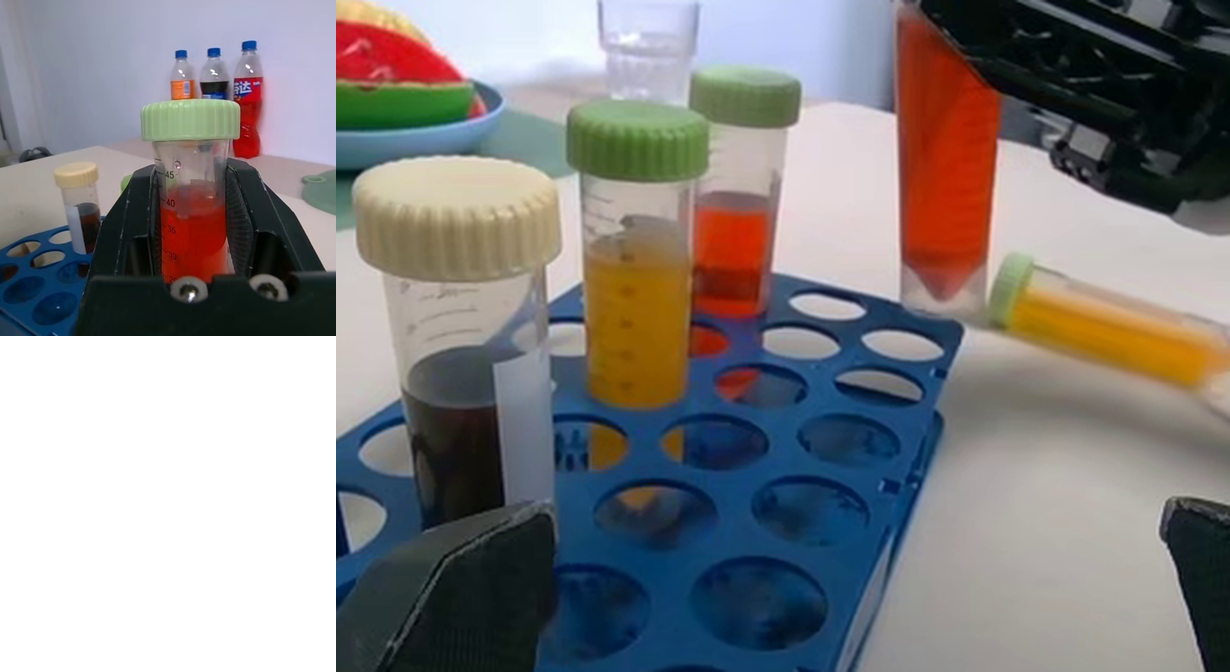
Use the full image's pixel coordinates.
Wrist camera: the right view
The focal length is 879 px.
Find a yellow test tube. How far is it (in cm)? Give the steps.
Location: (1120, 328)
Endpoints: (1103, 364), (1126, 296)
Size in the image = sqrt((1126 - 1103)**2 + (364 - 296)**2) = 72 px
Real size ~ 3.3 cm
Depth = focal length * real size / size in the image = 879 * 3.3 / 72 = 40.3 cm
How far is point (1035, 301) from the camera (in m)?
0.406
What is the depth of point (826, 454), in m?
0.232
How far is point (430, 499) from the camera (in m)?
0.178
